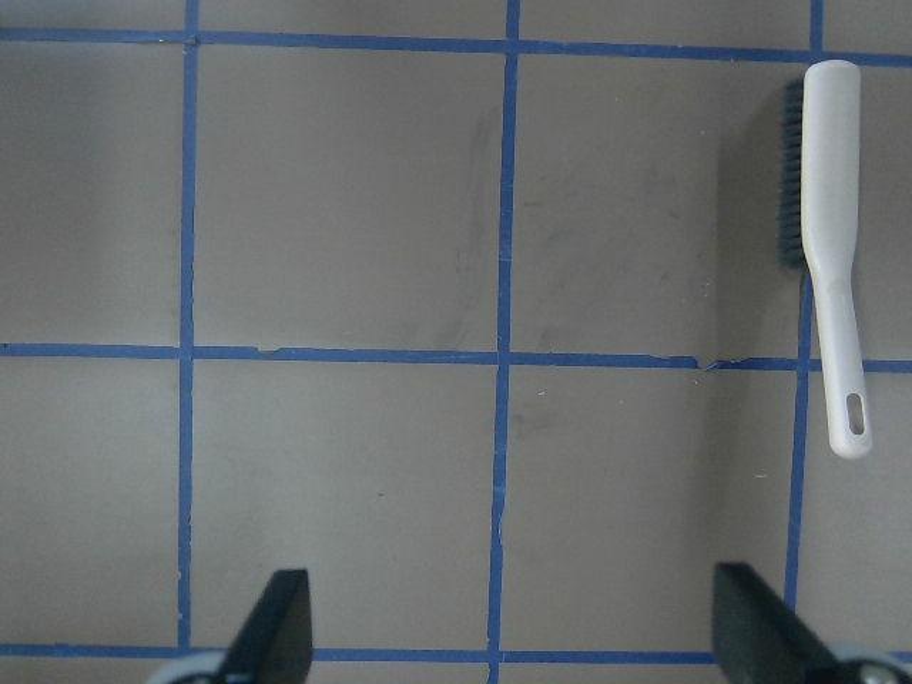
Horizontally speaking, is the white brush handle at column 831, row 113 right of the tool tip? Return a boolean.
true
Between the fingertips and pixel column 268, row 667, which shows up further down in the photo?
pixel column 268, row 667
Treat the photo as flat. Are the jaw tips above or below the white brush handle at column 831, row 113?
below
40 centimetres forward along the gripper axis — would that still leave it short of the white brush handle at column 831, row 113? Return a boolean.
false
